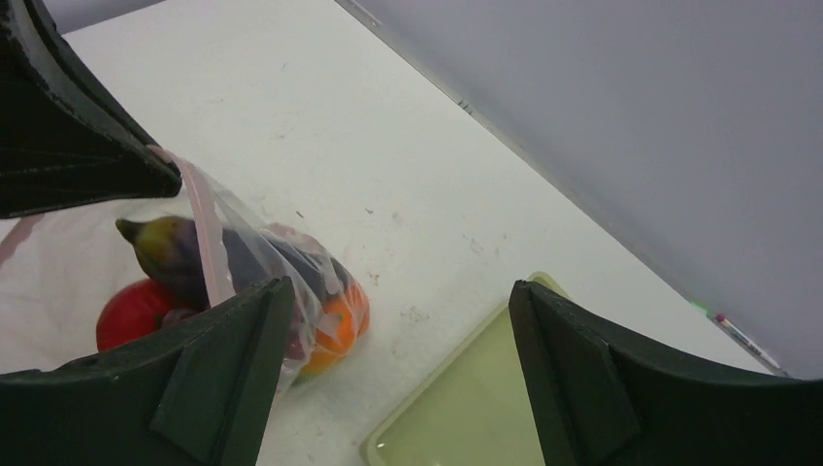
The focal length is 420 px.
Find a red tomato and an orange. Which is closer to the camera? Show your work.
Red tomato: pixel (133, 314), depth ≈ 28.1 cm
Orange: pixel (341, 320), depth ≈ 37.6 cm
Compare the depths: 28.1 < 37.6
Closer to the camera: red tomato
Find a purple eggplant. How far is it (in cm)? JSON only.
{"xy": [171, 245], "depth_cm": 26.3}
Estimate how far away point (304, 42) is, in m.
0.68
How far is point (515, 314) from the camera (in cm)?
14.3
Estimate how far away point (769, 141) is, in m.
0.52
